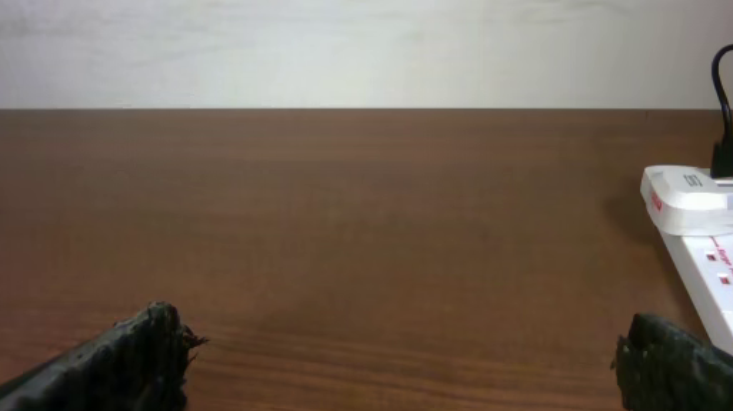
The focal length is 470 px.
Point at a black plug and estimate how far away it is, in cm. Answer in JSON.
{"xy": [723, 164], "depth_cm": 33.2}
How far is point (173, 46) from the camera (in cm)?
64.4
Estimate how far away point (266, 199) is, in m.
0.46
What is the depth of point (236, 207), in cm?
45.1
